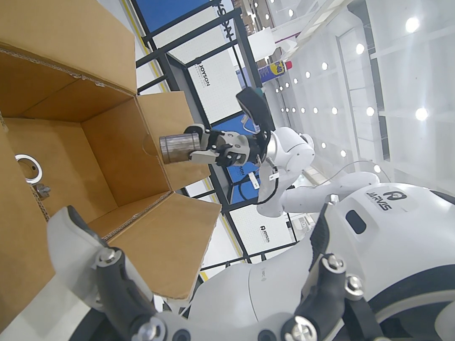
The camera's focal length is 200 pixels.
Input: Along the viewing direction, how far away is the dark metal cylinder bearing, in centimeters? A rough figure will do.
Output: roughly 36 centimeters
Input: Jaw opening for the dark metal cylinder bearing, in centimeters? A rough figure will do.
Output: roughly 5 centimeters
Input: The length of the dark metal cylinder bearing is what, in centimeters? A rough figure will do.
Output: roughly 7 centimeters
